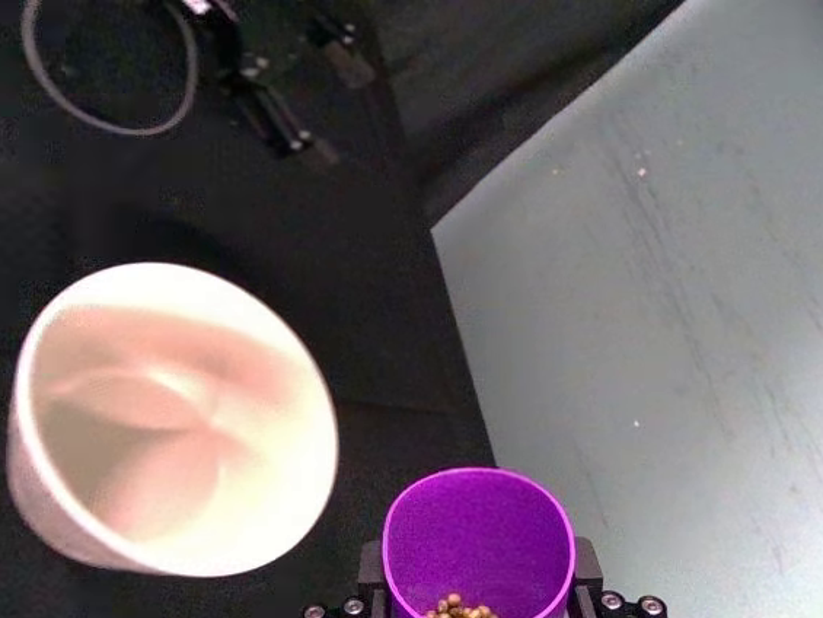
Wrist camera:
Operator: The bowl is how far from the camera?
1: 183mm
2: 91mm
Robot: 1
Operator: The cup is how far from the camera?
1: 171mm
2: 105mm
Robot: 1
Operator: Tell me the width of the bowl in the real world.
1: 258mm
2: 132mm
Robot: 2
